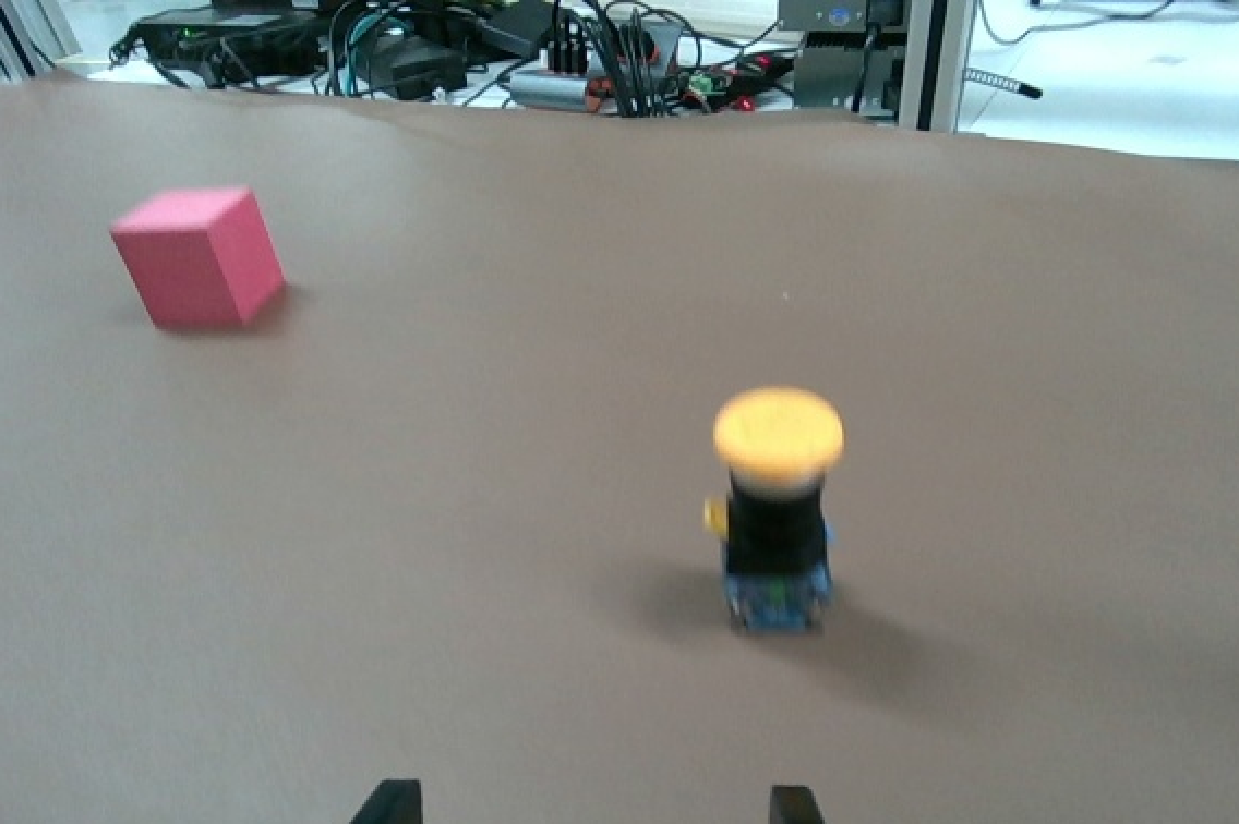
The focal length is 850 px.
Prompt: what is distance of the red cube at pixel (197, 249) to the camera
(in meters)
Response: 0.468

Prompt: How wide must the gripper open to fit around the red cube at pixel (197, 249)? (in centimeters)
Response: 8.2

